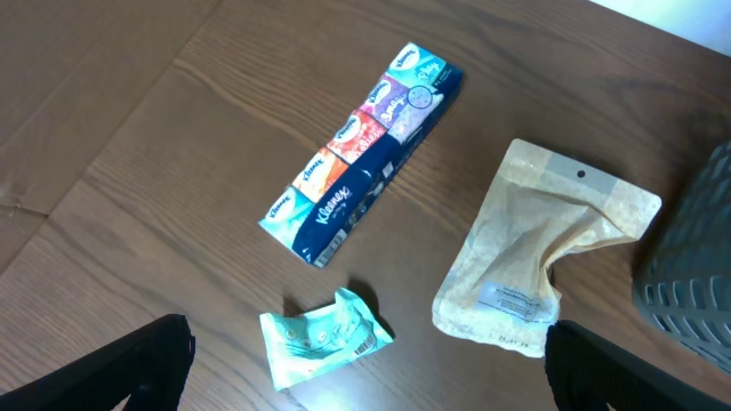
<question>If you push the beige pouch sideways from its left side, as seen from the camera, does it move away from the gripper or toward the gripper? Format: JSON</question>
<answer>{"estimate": "away from the gripper"}</answer>
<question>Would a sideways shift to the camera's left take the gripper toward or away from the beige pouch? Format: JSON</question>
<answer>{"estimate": "away from"}</answer>
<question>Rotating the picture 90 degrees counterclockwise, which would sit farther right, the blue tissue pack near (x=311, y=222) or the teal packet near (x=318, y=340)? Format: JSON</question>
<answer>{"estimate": "the teal packet"}</answer>
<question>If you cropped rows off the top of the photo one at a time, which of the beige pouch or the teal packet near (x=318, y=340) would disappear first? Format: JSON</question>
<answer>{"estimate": "the beige pouch"}</answer>
